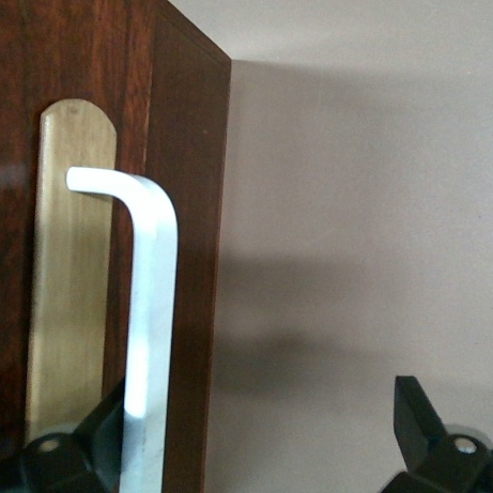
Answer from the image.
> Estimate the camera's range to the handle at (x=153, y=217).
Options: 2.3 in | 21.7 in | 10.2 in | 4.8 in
4.8 in
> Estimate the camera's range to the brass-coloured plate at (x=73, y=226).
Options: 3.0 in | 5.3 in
5.3 in
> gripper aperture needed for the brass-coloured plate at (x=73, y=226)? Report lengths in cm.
2.4 cm
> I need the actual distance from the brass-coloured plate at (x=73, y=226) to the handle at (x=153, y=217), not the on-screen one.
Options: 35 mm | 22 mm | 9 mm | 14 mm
35 mm
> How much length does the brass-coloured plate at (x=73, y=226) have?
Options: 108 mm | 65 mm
108 mm
